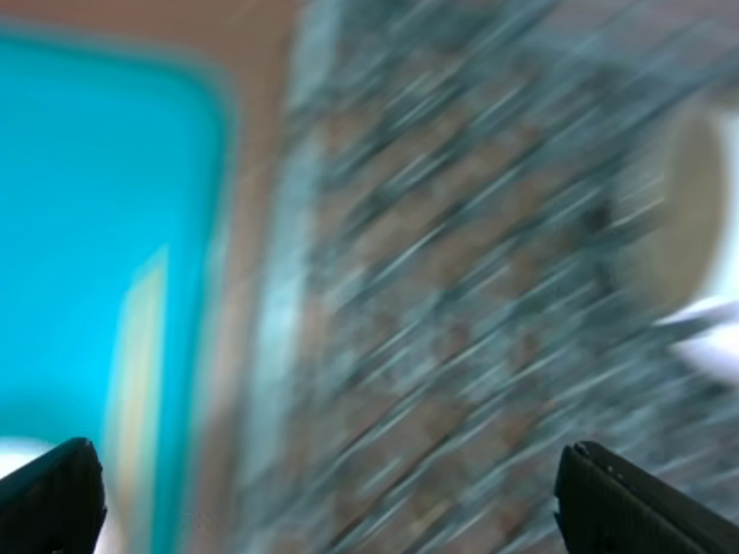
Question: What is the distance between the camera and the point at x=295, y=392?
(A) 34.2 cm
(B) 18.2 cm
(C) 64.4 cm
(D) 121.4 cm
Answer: A

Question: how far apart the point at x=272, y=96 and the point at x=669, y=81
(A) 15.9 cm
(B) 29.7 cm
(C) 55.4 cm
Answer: B

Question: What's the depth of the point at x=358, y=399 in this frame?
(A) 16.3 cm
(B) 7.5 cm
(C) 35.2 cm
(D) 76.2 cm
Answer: C

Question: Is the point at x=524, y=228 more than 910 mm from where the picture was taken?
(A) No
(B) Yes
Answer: A

